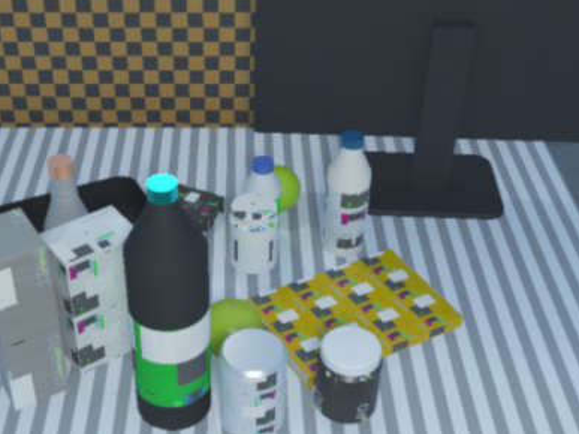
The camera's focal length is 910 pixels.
- lens-to-bottle at (x=168, y=310) distance (m): 0.91
- Euclidean distance the book at (x=356, y=301) to the bottle at (x=168, y=310) (m): 0.35
- the box at (x=17, y=306) observed depth (m): 0.95
